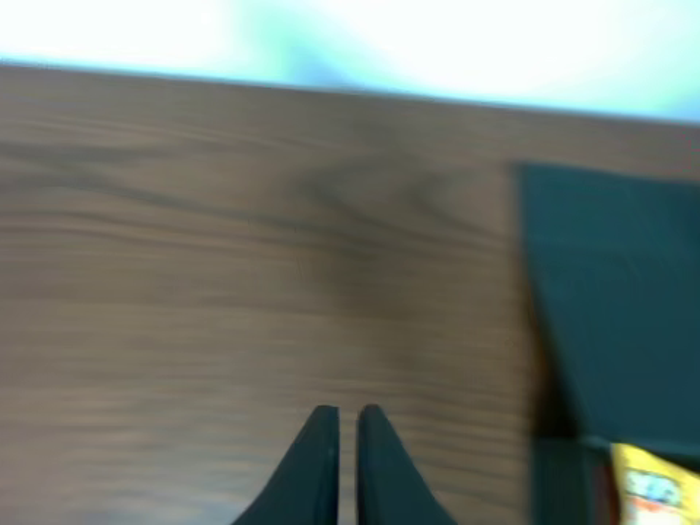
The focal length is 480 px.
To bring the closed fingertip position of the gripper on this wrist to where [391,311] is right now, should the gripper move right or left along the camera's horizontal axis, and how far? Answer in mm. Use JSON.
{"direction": "right", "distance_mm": 35}

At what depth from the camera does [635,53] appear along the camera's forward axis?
1.340 ft

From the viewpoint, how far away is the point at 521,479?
0.35 metres

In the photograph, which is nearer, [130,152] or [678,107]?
[130,152]

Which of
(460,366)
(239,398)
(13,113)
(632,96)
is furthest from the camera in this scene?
(632,96)

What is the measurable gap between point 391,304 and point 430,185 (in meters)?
0.11

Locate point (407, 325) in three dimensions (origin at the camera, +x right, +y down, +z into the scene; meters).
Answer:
(0.045, 0.050, 0.374)

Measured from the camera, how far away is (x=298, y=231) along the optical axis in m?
0.39

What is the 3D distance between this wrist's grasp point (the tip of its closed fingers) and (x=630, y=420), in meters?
0.27

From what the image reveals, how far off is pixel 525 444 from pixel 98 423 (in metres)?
0.31

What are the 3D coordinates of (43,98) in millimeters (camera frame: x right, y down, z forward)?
(-265, -141, 401)

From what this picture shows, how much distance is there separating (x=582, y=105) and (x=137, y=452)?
0.49m

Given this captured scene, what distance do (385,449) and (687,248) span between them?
0.47 metres

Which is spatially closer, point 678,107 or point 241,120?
point 241,120

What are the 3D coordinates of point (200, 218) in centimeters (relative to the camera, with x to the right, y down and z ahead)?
(-12.1, -3.6, 38.3)

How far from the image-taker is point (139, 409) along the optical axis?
1.088 ft

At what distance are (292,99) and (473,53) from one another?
165 mm

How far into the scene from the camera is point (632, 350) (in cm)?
33.8

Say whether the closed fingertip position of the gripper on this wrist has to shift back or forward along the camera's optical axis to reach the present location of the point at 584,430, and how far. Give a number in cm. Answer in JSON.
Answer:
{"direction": "forward", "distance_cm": 19.0}

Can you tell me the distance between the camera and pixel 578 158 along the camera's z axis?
17.62 inches

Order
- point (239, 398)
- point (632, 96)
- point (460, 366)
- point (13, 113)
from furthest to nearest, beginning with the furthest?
point (632, 96)
point (13, 113)
point (460, 366)
point (239, 398)

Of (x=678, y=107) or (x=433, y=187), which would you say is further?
(x=678, y=107)

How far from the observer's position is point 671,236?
0.43 metres

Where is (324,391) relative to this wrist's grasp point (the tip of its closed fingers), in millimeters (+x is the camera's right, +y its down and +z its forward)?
(-17, 62, 255)

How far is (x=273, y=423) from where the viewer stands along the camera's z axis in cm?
33.9

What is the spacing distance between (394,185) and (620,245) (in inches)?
8.22

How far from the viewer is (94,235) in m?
0.37
